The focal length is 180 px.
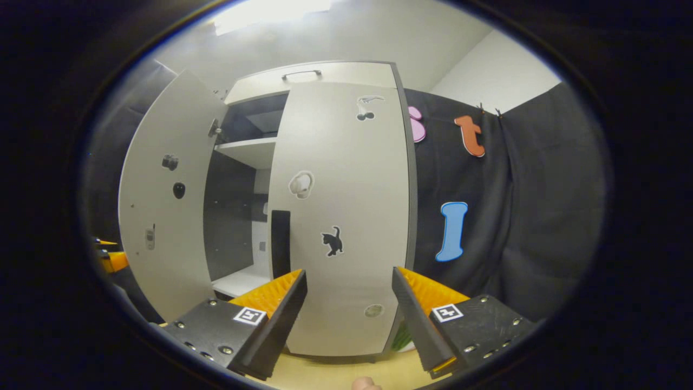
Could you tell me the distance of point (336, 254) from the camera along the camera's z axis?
0.316m

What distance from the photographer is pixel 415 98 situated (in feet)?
2.296

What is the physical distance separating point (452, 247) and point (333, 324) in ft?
2.143

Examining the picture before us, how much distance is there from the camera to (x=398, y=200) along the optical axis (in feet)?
1.051

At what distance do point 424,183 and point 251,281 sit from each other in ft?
2.509

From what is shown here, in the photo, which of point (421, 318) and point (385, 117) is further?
point (385, 117)

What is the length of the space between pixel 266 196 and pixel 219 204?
7.87 inches

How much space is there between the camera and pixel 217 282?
13.17 inches

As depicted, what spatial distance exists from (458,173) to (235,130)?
0.907 meters

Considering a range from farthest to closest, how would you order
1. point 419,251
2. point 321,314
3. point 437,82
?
point 437,82 > point 419,251 > point 321,314

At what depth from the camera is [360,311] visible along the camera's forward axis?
0.304 meters

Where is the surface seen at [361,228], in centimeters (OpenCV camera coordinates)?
(2.8, 6.2, 31.9)

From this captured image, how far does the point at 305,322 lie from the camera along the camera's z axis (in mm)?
299

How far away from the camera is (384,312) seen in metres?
0.304

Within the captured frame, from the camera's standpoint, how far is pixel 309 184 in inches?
12.74

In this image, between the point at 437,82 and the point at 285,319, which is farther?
the point at 437,82

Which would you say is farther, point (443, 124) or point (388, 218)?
point (443, 124)

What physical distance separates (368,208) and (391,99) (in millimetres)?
290

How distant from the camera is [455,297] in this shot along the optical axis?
0.261ft

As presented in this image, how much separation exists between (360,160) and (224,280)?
1.735 ft

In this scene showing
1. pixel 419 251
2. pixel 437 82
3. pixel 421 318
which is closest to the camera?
pixel 421 318

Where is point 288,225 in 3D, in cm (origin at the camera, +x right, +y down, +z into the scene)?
(-11.2, 5.7, 31.6)

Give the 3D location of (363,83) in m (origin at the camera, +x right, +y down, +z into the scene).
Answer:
(0.041, -0.326, 0.343)
